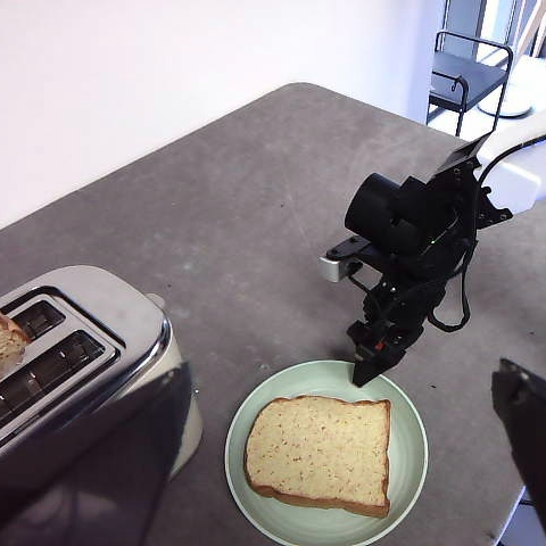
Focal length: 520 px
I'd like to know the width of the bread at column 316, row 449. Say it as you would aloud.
Six inches.

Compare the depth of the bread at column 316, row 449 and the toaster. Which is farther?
The bread.

